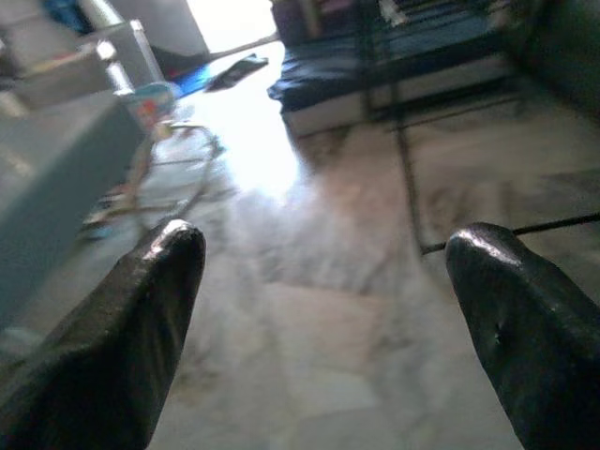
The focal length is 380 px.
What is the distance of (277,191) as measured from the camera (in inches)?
51.96

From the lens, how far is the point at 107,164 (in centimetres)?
27.2

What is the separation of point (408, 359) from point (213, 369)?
17.18 inches

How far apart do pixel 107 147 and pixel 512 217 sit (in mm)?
935

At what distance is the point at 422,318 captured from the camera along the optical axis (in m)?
0.83

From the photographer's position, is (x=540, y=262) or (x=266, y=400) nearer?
(x=540, y=262)

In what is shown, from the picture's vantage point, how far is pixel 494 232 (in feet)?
0.29

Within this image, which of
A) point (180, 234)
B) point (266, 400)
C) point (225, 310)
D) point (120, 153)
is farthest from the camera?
point (225, 310)

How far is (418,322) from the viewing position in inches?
32.57

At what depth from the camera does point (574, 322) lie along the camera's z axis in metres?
0.06

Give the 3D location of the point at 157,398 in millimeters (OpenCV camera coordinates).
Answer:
(-28, 34, 73)

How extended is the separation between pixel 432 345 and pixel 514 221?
380mm

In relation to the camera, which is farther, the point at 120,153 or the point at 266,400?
the point at 266,400

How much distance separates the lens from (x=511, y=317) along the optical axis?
7.3 cm

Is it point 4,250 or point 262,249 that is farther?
point 262,249

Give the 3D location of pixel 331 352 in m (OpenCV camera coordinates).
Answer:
(0.064, 0.283, 0.829)

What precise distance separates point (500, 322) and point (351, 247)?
960 mm

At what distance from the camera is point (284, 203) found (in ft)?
4.12

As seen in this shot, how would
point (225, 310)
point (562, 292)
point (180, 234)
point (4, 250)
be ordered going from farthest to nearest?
1. point (225, 310)
2. point (4, 250)
3. point (180, 234)
4. point (562, 292)

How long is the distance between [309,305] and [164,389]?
867mm

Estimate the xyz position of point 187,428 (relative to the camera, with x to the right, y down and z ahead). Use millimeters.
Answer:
(-241, 435, 799)

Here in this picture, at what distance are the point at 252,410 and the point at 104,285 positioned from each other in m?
0.82

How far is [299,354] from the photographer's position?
84.4cm
